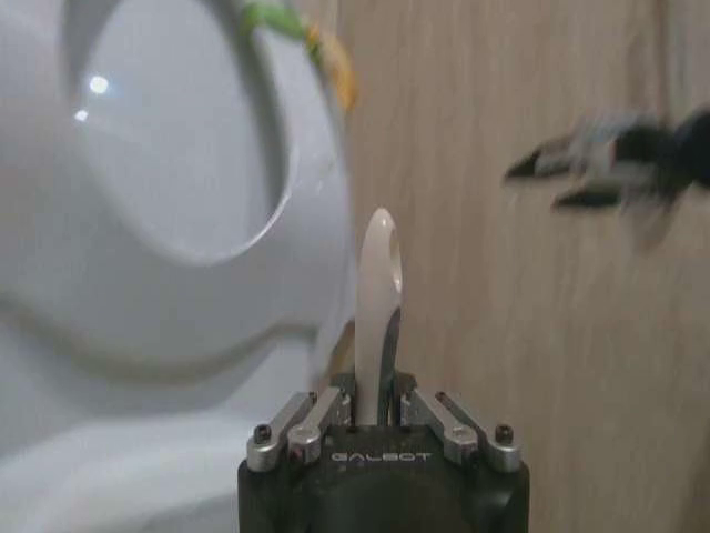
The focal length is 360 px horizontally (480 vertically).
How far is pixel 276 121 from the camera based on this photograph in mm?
432

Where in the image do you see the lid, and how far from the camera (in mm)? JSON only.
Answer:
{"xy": [179, 156], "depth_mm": 379}

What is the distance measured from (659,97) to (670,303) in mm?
217

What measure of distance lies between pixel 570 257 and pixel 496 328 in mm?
139

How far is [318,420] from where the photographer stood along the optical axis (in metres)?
0.119

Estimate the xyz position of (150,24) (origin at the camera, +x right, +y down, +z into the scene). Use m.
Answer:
(-0.218, -0.198, 0.384)

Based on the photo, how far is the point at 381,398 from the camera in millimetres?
163

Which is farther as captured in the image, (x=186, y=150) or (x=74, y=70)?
(x=186, y=150)

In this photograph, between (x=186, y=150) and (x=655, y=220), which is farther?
(x=655, y=220)

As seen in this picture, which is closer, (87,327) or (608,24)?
(87,327)

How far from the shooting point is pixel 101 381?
0.897 feet

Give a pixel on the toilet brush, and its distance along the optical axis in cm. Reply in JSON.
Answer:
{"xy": [377, 279], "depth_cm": 16.6}

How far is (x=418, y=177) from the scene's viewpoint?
2.460 ft

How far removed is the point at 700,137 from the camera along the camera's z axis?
26.6 centimetres

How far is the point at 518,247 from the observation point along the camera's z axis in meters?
0.592

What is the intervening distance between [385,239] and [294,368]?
238mm

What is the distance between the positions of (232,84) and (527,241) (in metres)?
0.475

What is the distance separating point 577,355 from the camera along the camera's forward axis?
1.687 feet

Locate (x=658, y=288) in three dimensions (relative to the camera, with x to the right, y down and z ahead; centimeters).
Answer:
(39.8, 1.6, 46.4)
